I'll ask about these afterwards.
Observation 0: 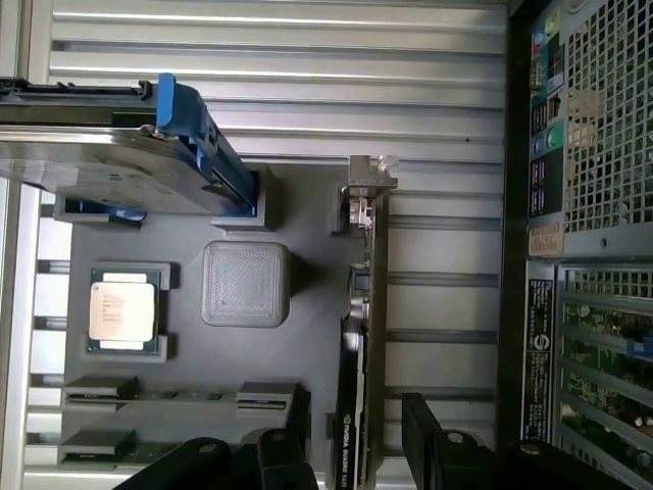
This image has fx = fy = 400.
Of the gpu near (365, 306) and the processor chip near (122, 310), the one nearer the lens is the gpu.
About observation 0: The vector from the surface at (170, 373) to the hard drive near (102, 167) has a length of 6.3 in.
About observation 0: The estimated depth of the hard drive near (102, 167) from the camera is 6.3 in.
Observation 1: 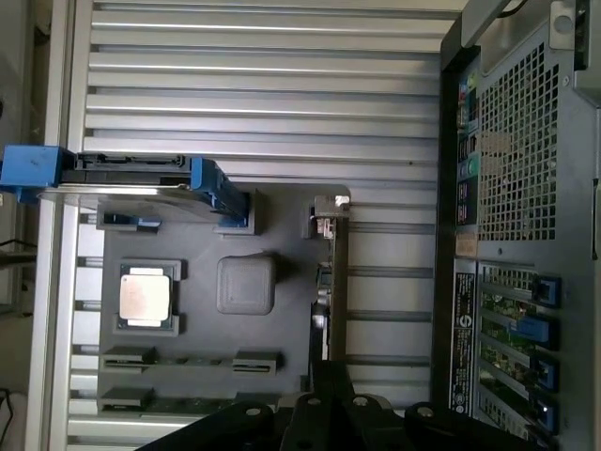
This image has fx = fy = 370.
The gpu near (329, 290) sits 10.0 in from the camera.
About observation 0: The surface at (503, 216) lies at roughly 10.4 in from the camera.
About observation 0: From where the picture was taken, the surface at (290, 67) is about 11.3 in away.
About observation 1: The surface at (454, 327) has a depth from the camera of 12.2 in.
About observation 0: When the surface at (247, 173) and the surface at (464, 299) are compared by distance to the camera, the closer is the surface at (247, 173).
